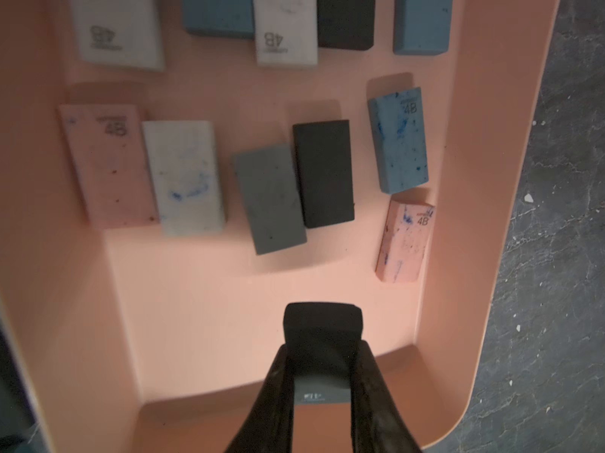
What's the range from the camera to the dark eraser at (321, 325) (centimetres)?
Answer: 7.2cm
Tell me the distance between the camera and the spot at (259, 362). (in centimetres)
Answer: 15.1cm
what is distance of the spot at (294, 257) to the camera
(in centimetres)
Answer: 13.4cm
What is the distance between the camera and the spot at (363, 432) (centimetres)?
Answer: 6.7cm
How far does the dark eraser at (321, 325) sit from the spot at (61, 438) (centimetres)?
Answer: 10.8cm
